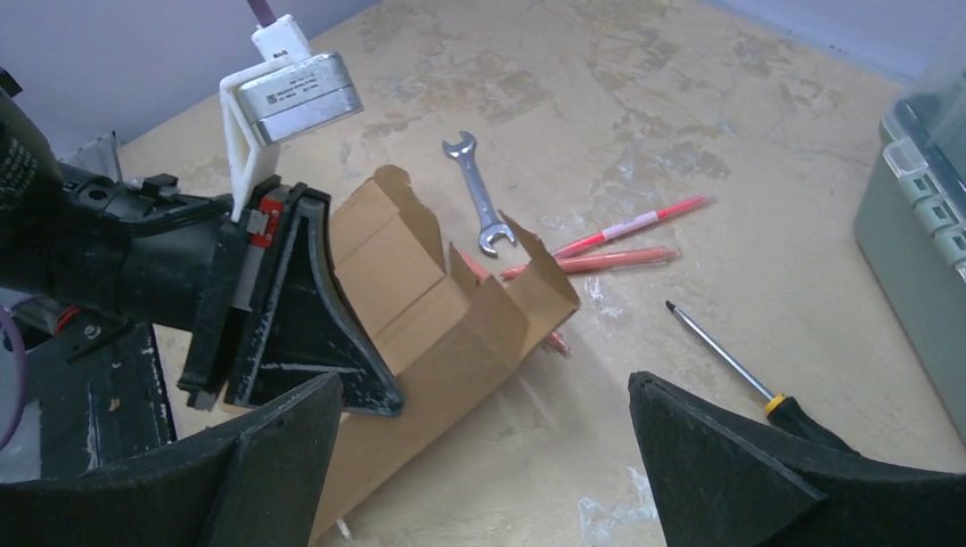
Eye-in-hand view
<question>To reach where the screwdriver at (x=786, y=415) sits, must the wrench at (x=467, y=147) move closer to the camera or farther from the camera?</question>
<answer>closer</answer>
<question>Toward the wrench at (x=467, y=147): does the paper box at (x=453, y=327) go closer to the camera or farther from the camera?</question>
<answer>farther</answer>
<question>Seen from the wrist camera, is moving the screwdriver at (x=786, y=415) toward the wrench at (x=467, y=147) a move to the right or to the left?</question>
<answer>left</answer>
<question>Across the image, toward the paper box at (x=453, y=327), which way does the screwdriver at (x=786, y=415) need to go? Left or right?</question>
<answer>left</answer>
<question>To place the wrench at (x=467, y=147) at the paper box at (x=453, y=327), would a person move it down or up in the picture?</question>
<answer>down</answer>
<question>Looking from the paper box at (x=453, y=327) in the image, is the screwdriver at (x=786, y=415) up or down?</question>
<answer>down</answer>
